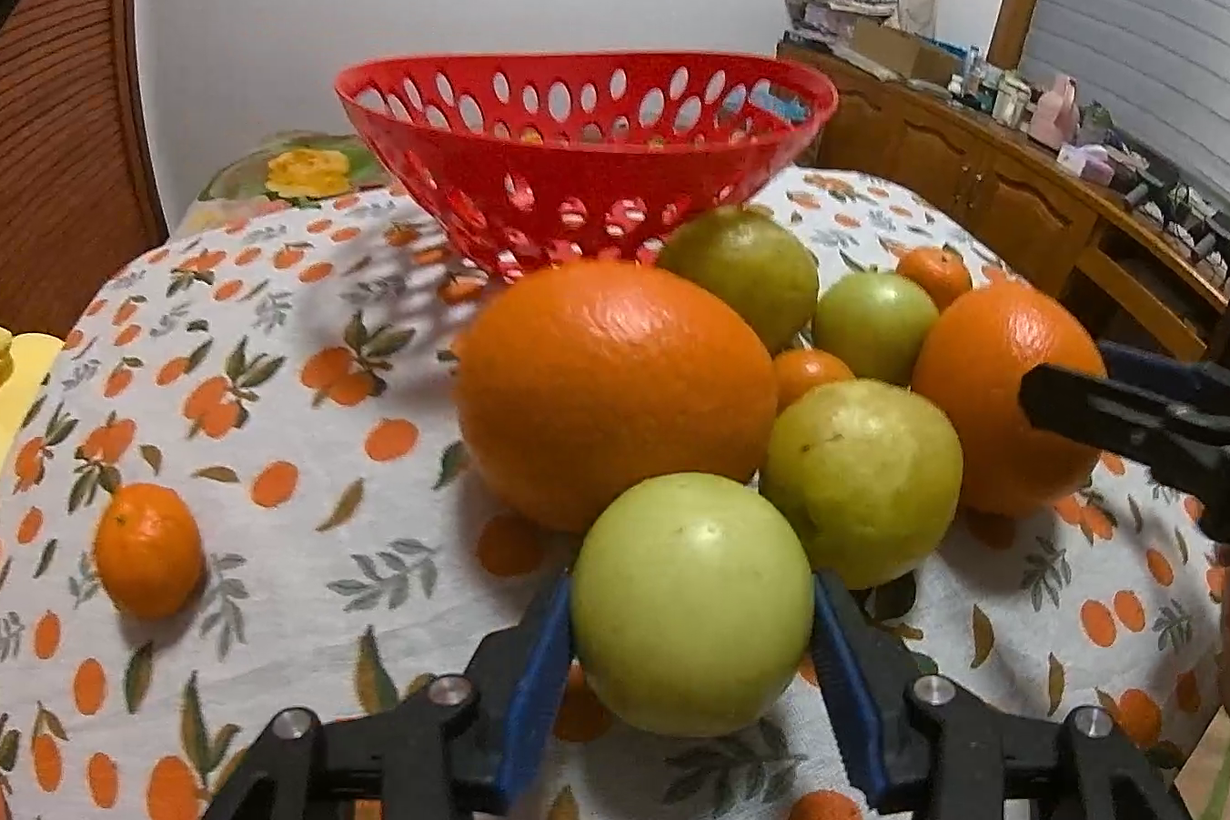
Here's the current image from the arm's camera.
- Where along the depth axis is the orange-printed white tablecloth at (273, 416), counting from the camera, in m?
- Around 0.176 meters.
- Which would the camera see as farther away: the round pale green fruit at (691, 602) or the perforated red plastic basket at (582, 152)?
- The perforated red plastic basket.
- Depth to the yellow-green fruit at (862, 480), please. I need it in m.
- Around 0.132 meters.
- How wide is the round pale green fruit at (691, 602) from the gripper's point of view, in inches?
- Around 1.8 inches.
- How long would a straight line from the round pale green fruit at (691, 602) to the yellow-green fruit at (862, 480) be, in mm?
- Around 60 millimeters.
